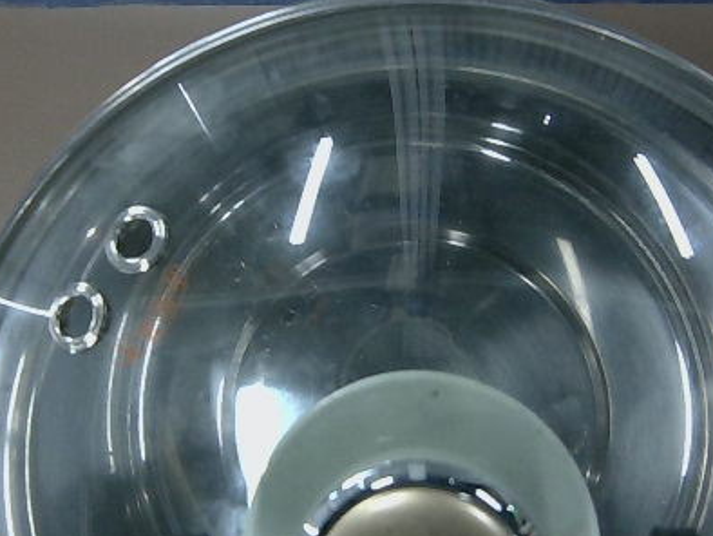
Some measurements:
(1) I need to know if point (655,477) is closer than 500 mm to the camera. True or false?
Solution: True
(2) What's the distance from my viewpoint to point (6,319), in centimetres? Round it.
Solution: About 21 cm from the camera.
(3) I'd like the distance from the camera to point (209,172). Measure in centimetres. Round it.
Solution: Close to 23 cm.
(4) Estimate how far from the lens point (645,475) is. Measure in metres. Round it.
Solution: Roughly 0.26 m.
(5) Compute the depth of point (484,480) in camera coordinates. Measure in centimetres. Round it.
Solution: Roughly 14 cm from the viewpoint.
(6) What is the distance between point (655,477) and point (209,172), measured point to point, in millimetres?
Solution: That's roughly 163 mm.
